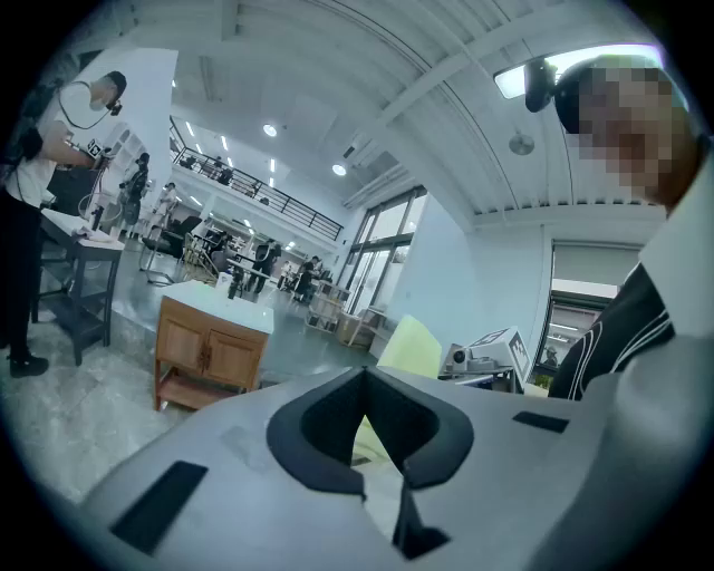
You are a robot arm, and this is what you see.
Between the cloth at (412, 346) and point (432, 269), what's closest to the camera?
the cloth at (412, 346)

Find the distance between point (348, 170) and the camera.
550 centimeters

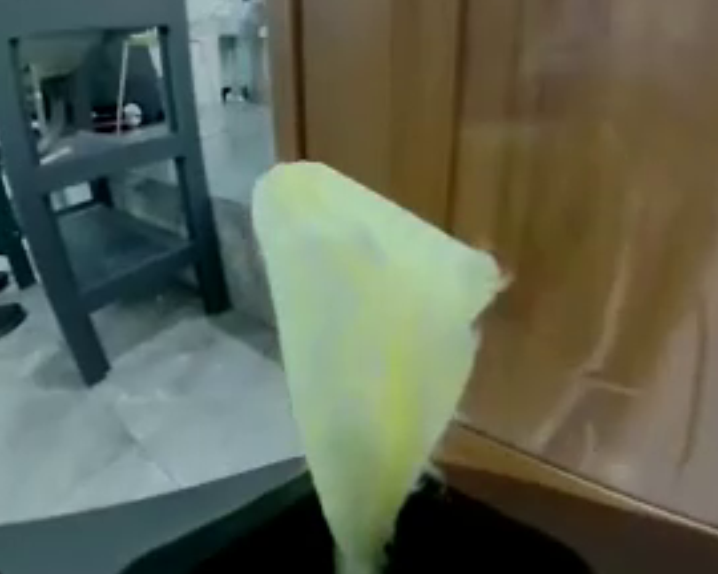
Between point (549, 378) and point (11, 166), what's closest to the camera?
point (549, 378)

Find the distance between point (57, 49) and the camera.
61 centimeters

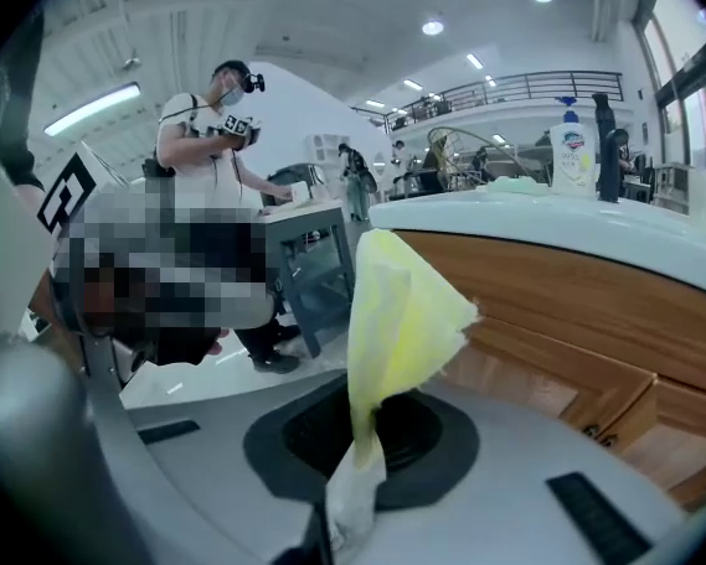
Between point (305, 166) and point (340, 398), what's closest to the camera?
point (340, 398)

Find the distance between point (339, 341) and the camera.
112 centimeters

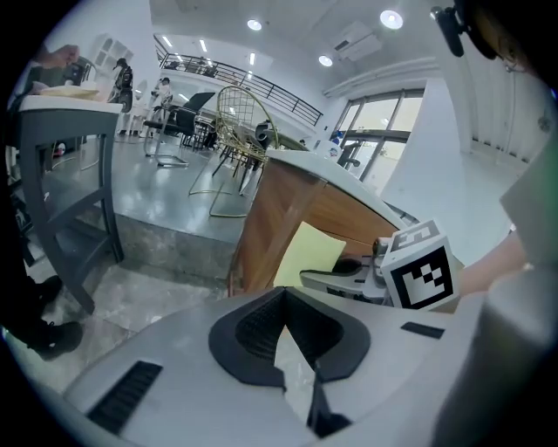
Between point (246, 238) and the cloth at (308, 256), what's closest to the camera?
the cloth at (308, 256)

Find the distance between point (374, 254) and the camera.
15 centimeters

